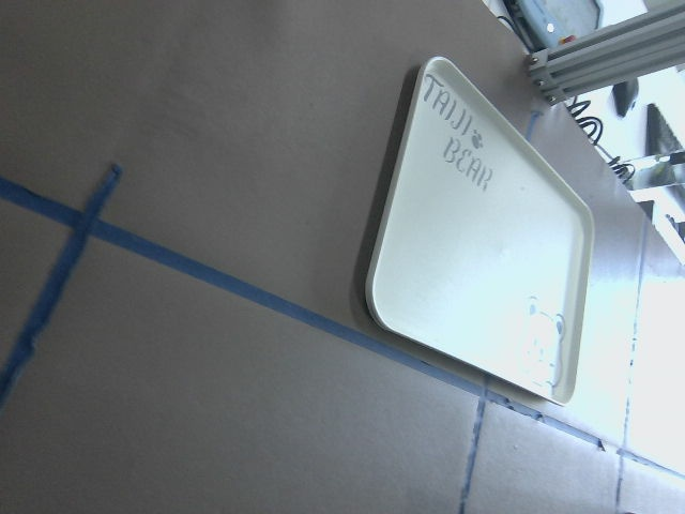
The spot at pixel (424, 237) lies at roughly 44.1 cm from the camera.
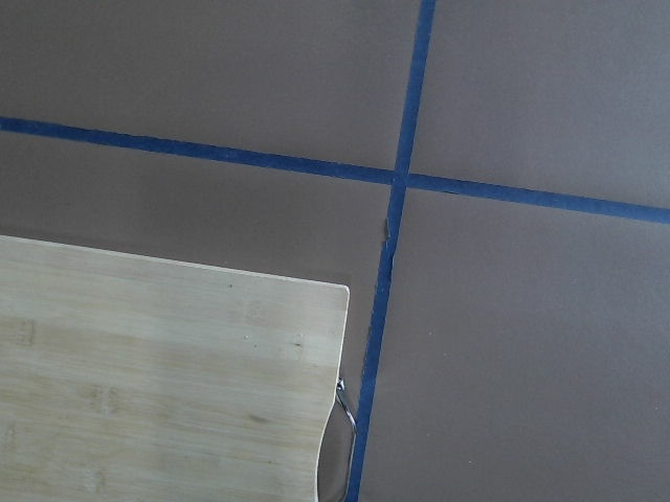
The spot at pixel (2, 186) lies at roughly 34.8 cm from the camera.
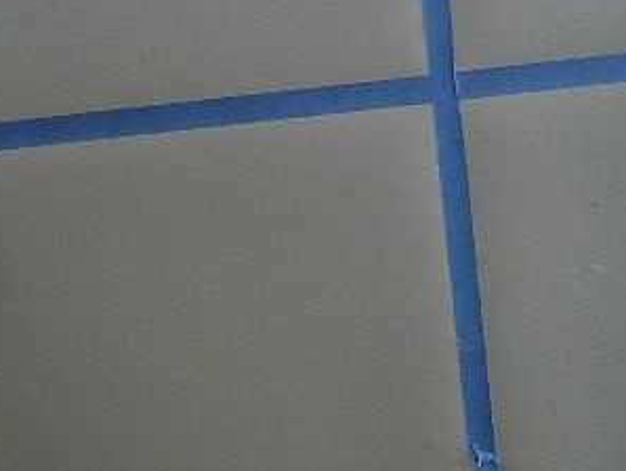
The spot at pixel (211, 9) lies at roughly 35.3 cm from the camera.
